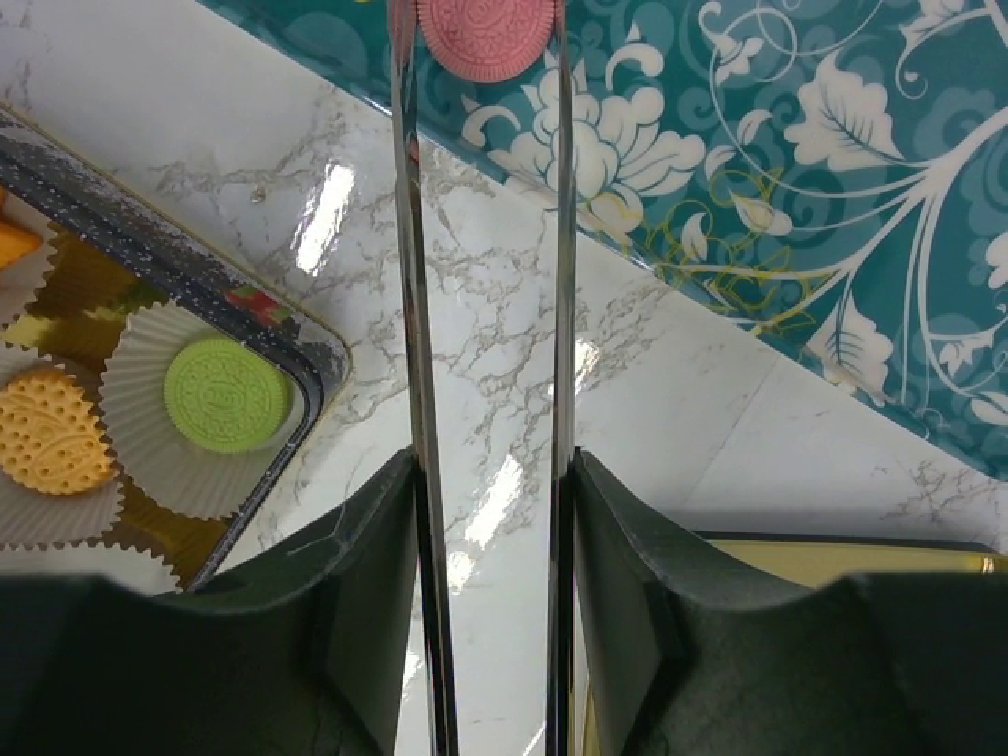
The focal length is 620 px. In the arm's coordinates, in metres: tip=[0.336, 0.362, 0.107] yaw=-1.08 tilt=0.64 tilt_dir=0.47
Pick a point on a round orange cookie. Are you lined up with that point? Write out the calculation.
Round orange cookie: at (54, 452)
Going straight down, the gripper lands at: (491, 379)
Gap right in the image ≈ -0.163 m
Gap up in the image ≈ -0.022 m
Image right, in the arm's axes = (cos(yaw), sin(yaw)) = (cos(-1.08), sin(-1.08)) = (0.471, -0.882)
Image up, in the arm's axes = (-sin(yaw), cos(yaw)) = (0.882, 0.471)
Move = gap right × image right + gap up × image up = -0.163 × (0.471, -0.882) + (-0.022) × (0.882, 0.471) = (-0.096, 0.133) m
Target = tip + move = (0.336, 0.362) + (-0.096, 0.133) = (0.240, 0.495) m
Distance to move = √((-0.096)² + 0.133²) = 0.164 m
Lined up (within 0.02 m)? 0.164 ≥ 0.02, so no
